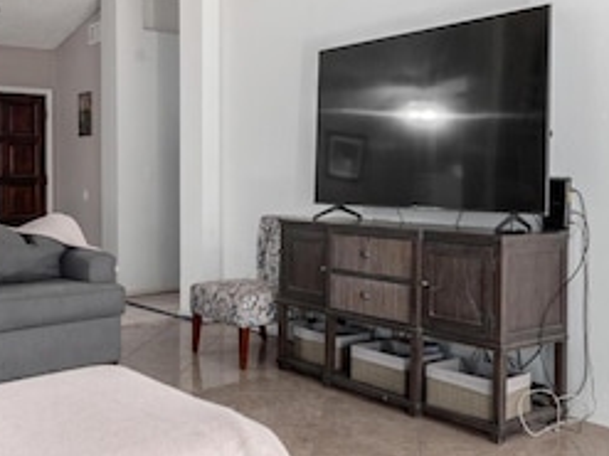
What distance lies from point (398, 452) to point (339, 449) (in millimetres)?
231

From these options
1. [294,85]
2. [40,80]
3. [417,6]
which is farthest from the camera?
[40,80]

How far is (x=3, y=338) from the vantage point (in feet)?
12.6

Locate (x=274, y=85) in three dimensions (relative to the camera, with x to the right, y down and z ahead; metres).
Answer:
(-0.19, -0.94, 5.11)

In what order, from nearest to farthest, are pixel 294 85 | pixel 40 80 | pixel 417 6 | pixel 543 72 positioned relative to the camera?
pixel 543 72 → pixel 417 6 → pixel 294 85 → pixel 40 80

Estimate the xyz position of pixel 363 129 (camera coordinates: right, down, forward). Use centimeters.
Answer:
(31, -52, 408)

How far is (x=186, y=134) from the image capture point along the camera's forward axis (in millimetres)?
5677

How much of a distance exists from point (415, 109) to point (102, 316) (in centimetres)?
195

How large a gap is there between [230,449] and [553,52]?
2.48m

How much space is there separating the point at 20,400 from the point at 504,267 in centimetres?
189

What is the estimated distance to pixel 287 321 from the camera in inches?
170

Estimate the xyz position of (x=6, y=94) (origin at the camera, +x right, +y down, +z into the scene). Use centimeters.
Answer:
(-300, -135, 793)

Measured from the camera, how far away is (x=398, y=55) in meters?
3.84

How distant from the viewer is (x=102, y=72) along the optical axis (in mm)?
6886

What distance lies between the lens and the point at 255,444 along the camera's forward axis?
70.0 inches

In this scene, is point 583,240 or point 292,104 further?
point 292,104

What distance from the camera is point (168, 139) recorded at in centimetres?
685

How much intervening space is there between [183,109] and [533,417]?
3425 millimetres

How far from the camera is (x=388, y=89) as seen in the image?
12.8 feet

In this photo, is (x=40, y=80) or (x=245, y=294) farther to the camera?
(x=40, y=80)

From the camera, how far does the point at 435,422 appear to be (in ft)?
11.4

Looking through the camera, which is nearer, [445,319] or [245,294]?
[445,319]

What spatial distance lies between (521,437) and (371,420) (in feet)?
2.12
